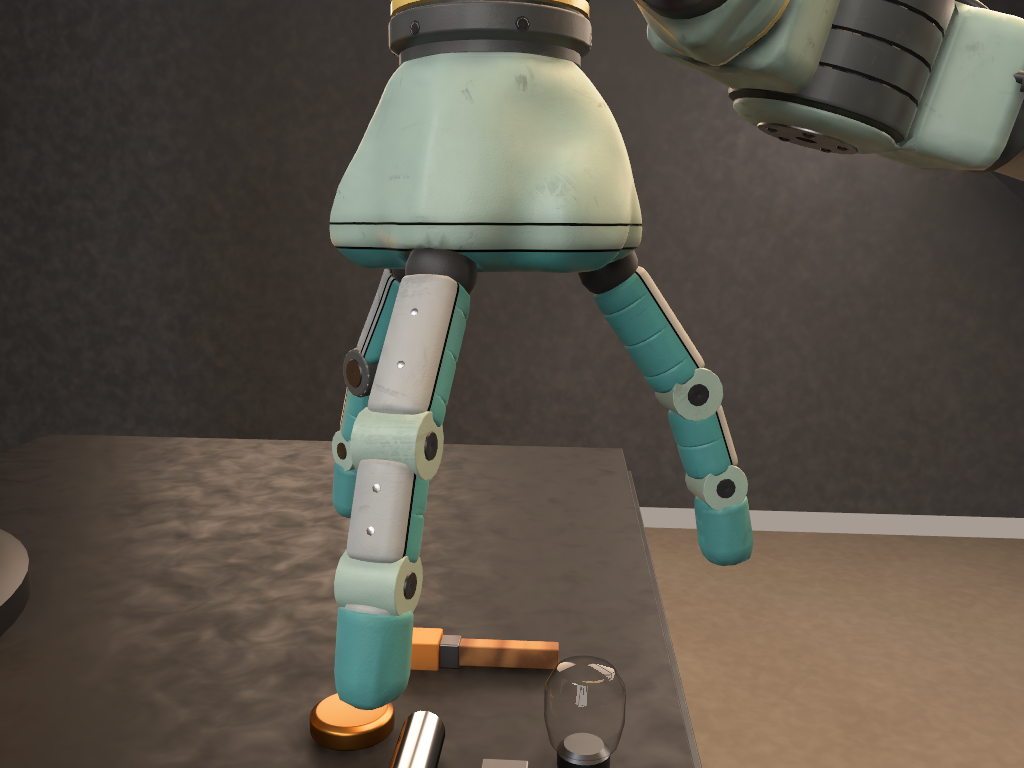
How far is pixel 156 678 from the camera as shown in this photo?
0.97m

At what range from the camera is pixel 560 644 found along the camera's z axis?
1.05 metres

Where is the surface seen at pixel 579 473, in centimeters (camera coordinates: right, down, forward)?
(13.2, 17.6, 178.6)

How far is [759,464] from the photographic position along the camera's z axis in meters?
4.31

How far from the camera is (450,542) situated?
1390mm

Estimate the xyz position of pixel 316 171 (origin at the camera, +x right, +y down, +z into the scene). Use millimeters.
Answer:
(-905, -983, 4214)

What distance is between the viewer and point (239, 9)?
4114mm

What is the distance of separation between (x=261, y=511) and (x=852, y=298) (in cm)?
333.9

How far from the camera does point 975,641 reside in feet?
9.79

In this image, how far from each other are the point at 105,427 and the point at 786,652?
11.005 ft

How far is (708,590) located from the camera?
3.38 metres

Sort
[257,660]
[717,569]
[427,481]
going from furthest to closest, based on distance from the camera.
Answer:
[717,569] > [257,660] > [427,481]

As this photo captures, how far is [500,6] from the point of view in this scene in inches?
9.50

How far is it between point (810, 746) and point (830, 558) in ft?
4.83

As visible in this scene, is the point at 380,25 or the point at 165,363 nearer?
the point at 380,25

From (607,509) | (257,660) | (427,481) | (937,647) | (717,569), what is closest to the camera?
(427,481)

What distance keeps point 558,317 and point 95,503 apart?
9.497 ft

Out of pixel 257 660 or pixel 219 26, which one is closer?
pixel 257 660

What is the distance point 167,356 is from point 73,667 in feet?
11.98

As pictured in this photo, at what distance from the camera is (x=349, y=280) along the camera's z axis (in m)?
4.29

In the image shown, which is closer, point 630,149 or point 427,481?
point 427,481

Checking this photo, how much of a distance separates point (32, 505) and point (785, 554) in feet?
9.81

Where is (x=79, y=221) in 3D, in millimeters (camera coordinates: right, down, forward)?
(-2055, -772, 4327)
